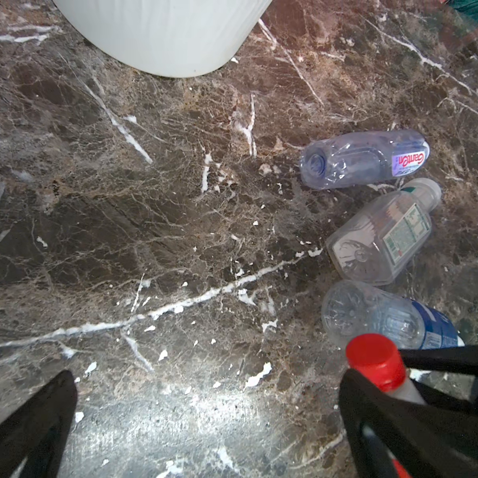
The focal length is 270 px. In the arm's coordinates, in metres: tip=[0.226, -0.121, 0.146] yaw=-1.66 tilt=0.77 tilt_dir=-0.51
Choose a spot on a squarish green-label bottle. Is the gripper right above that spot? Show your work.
Squarish green-label bottle: pixel (381, 236)
Spot straight below the gripper: (140, 335)
Error right in the picture ≈ 0.210 m
Error up in the picture ≈ 0.080 m
Picture right, in the arm's axes = (cos(yaw), sin(yaw)) = (cos(-1.66), sin(-1.66)) = (-0.089, -0.996)
Picture up, in the arm's axes = (-sin(yaw), cos(yaw)) = (0.996, -0.089)
Move = error right × picture right + error up × picture up = 0.210 × (-0.089, -0.996) + 0.080 × (0.996, -0.089) = (0.061, -0.216) m
Goal = tip + move = (0.226, -0.121) + (0.061, -0.216) = (0.287, -0.337) m
Length of the move = √(0.061² + (-0.216)²) = 0.224 m
Lined up (within 0.02 m)? 0.224 ≥ 0.02, so no
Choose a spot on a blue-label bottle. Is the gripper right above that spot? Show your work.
Blue-label bottle: pixel (389, 318)
Spot straight below the gripper: (140, 335)
Error right in the picture ≈ 0.213 m
Error up in the picture ≈ 0.010 m
Picture right, in the arm's axes = (cos(yaw), sin(yaw)) = (cos(-1.66), sin(-1.66)) = (-0.089, -0.996)
Picture up, in the arm's axes = (-sin(yaw), cos(yaw)) = (0.996, -0.089)
Move = error right × picture right + error up × picture up = 0.213 × (-0.089, -0.996) + 0.010 × (0.996, -0.089) = (-0.009, -0.213) m
Goal = tip + move = (0.226, -0.121) + (-0.009, -0.213) = (0.217, -0.334) m
Length of the move = √((-0.009)² + (-0.213)²) = 0.213 m
Lined up (within 0.02 m)? 0.213 ≥ 0.02, so no
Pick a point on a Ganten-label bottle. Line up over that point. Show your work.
Ganten-label bottle: pixel (364, 159)
Spot straight below the gripper: (140, 335)
Error right in the picture ≈ 0.212 m
Error up in the picture ≈ 0.156 m
Picture right, in the arm's axes = (cos(yaw), sin(yaw)) = (cos(-1.66), sin(-1.66)) = (-0.089, -0.996)
Picture up, in the arm's axes = (-sin(yaw), cos(yaw)) = (0.996, -0.089)
Move = error right × picture right + error up × picture up = 0.212 × (-0.089, -0.996) + 0.156 × (0.996, -0.089) = (0.137, -0.225) m
Goal = tip + move = (0.226, -0.121) + (0.137, -0.225) = (0.363, -0.346) m
Length of the move = √(0.137² + (-0.225)²) = 0.263 m
Lined up already (within 0.02 m)? 0.263 ≥ 0.02, so no
